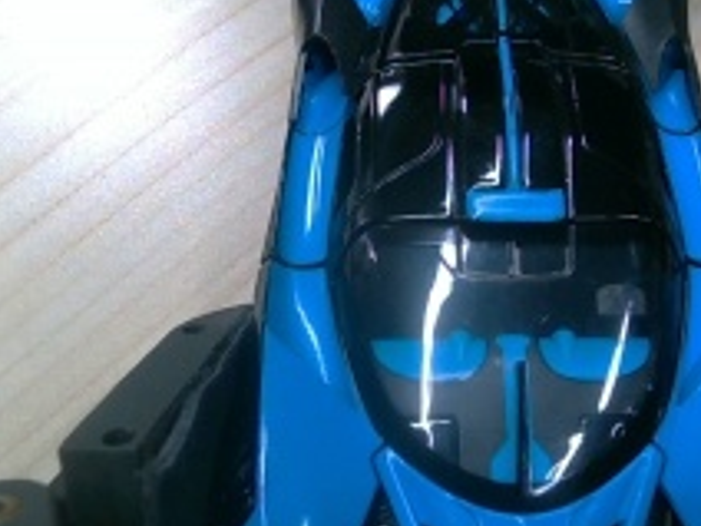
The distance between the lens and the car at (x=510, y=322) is 0.074m.
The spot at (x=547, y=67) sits 0.086m from the camera.
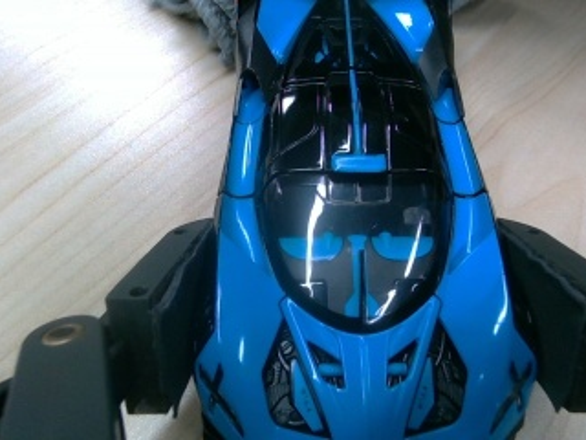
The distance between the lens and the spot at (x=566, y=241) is 0.113m.
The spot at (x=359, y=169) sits 0.079m from the camera.
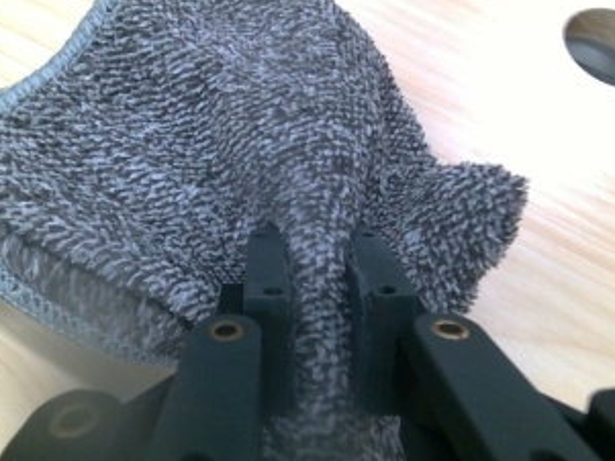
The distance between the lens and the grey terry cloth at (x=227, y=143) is 0.100m.
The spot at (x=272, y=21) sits 0.121m from the camera.
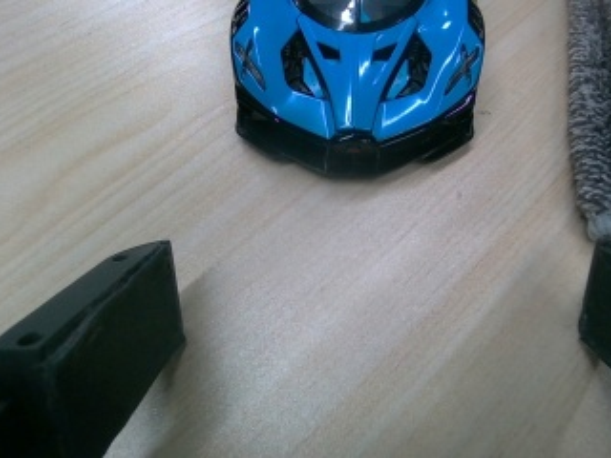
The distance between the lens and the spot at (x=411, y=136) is 0.106m.
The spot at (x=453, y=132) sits 0.111m from the camera.
